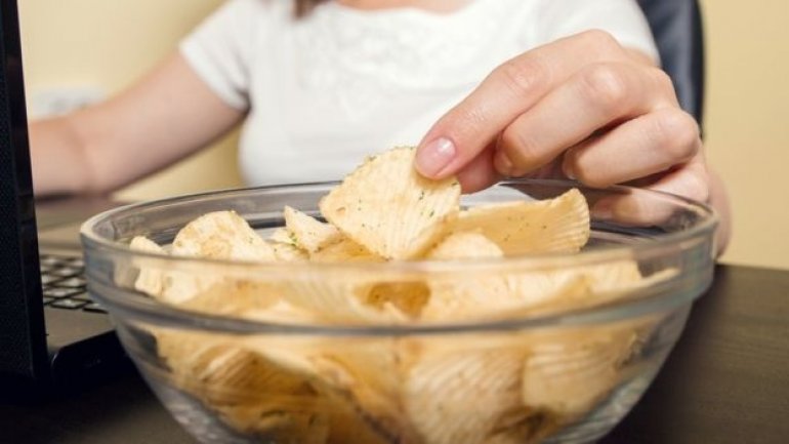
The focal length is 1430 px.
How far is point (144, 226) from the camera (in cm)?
57.9
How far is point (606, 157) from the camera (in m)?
0.642
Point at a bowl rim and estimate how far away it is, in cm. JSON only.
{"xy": [408, 266], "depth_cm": 43.9}
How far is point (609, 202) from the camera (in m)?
0.592
